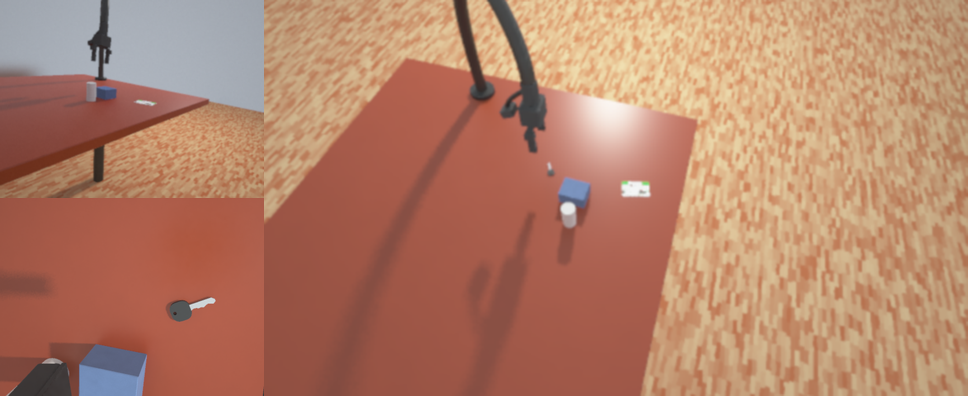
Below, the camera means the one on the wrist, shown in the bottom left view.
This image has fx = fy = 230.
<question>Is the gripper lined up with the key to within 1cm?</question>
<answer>no</answer>
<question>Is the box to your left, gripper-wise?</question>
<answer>yes</answer>
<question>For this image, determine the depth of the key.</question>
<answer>24.6cm</answer>
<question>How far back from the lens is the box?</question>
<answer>23.7cm</answer>
